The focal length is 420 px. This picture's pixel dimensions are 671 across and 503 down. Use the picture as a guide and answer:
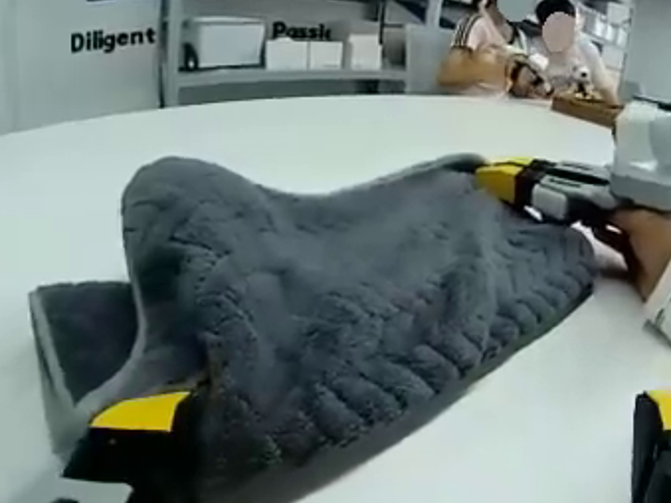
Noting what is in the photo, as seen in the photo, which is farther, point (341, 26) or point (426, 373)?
point (341, 26)

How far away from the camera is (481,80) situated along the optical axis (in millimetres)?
1342

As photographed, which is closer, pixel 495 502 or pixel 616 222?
pixel 495 502

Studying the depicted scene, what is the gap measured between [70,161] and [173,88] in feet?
4.88

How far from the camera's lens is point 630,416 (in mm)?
167

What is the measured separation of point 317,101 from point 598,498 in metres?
0.91

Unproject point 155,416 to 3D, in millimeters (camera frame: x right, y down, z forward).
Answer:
(-47, 42, 94)

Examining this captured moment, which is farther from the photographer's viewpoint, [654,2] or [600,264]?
[654,2]

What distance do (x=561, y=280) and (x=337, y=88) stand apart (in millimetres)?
2813

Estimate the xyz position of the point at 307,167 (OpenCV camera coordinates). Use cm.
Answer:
(-3.5, -10.0, 49.8)

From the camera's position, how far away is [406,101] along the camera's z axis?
987 mm

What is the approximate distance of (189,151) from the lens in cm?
54.1

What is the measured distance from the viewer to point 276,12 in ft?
7.82

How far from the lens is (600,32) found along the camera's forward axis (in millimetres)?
3243

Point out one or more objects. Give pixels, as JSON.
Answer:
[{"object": "grey towel", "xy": [335, 296]}]

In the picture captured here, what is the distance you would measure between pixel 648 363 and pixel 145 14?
2662mm

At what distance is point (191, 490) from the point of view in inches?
3.46

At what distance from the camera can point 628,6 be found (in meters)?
3.45
